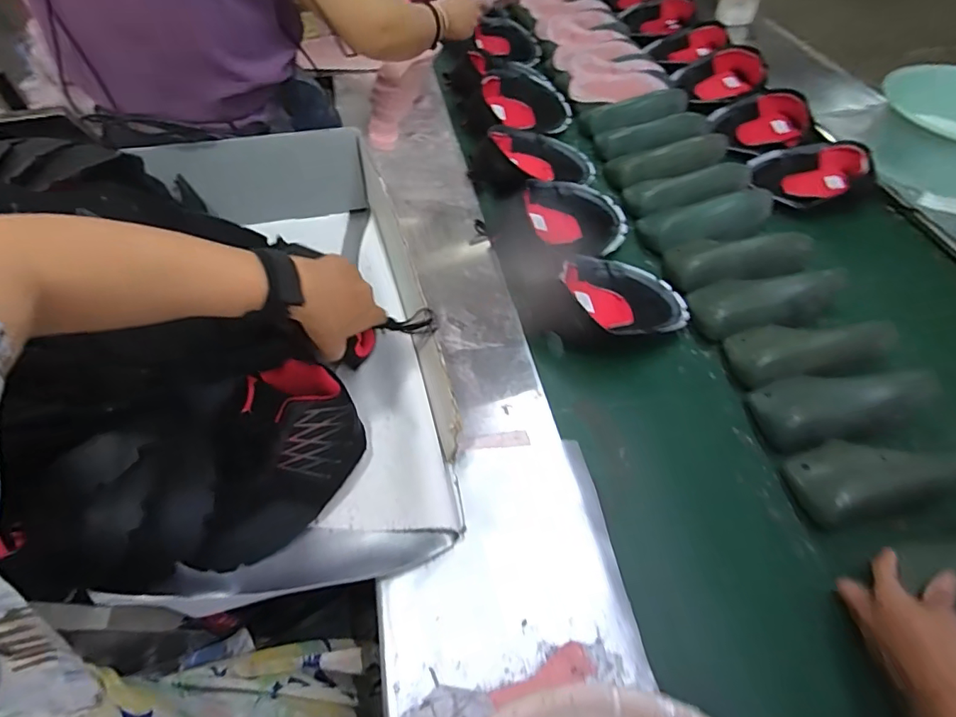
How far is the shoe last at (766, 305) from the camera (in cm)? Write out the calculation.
Edges: (690, 316), (844, 286)
True span: about 23.9 cm
Apparent span = sqrt((844 - 690)^2 + (316 - 286)^2) = 157 px
Focal length: about 500 px
Depth = focal length * true span / apparent span = 500 * 23.9 / 157 = 76.1 cm
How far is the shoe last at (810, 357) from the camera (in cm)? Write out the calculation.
Edges: (726, 362), (898, 333)
True span: about 25.0 cm
Apparent span = sqrt((898 - 726)^2 + (362 - 333)^2) = 174 px
Depth = focal length * true span / apparent span = 500 * 25.0 / 174 = 71.8 cm
